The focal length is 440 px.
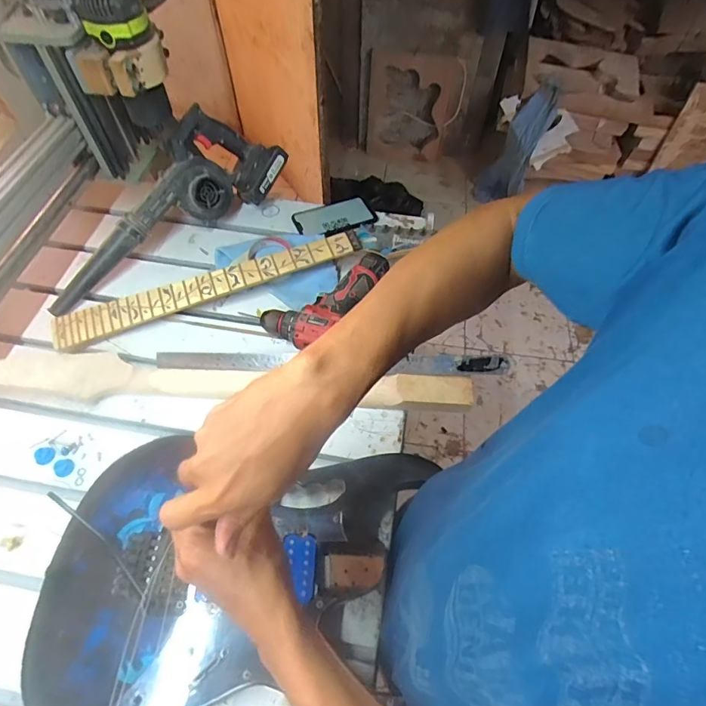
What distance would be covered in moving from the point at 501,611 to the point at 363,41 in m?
2.103

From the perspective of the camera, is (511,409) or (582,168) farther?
(582,168)

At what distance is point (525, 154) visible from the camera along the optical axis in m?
1.714

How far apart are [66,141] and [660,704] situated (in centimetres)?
86.3

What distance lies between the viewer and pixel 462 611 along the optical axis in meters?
0.309

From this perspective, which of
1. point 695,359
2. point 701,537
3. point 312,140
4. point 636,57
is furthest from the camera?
point 636,57

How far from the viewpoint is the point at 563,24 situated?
70.33 inches

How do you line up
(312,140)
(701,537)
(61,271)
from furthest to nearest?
(312,140) → (61,271) → (701,537)

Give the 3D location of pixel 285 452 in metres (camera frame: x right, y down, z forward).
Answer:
(-0.046, 0.068, 0.300)

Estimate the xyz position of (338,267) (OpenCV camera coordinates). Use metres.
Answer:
(-0.026, -0.151, 0.776)

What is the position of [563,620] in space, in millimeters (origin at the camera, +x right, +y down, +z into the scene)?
(105, 133, 221)

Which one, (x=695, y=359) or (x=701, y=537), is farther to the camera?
(x=695, y=359)

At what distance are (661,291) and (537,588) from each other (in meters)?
0.176

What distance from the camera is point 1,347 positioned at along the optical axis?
0.672 metres

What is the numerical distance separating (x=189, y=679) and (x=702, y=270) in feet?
1.773

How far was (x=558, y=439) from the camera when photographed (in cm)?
26.0

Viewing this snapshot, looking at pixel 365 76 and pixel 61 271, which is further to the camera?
pixel 365 76

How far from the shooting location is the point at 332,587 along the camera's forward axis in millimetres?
498

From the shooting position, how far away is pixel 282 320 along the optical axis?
2.276 ft

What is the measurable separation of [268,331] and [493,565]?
0.508m

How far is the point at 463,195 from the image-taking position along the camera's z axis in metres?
2.091

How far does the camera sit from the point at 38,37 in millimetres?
557

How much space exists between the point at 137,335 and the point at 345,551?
0.467m
